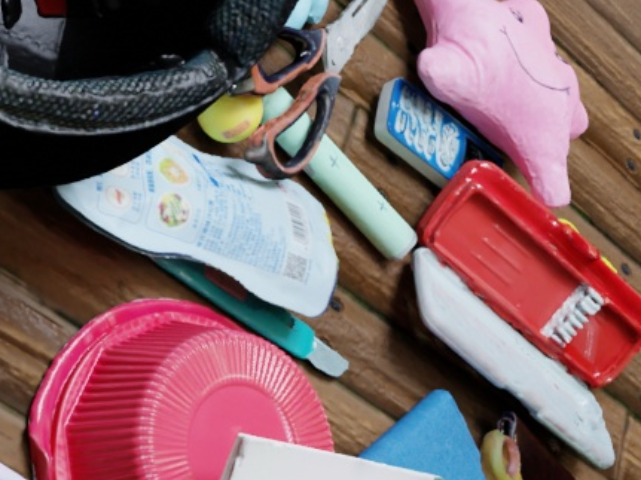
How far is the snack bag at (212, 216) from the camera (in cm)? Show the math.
Edge pixels: (55, 189), (331, 299)
Real span across the line of sight ≈ 17.1 cm
Span in the image = √((331 − 55)² + (299 − 189)²) = 297 px
Focal length ≈ 1360 px
Depth = focal length × real span ÷ span in the image = 1360 × 17.1 ÷ 297 = 78.3 cm
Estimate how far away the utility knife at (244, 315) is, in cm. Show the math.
Edge pixels: (163, 257), (348, 369)
Real span across the line of sight ≈ 12.9 cm
Span in the image = √((348 − 163)² + (369 − 257)²) = 216 px
Depth = focal length × real span ÷ span in the image = 1360 × 12.9 ÷ 216 = 81.2 cm
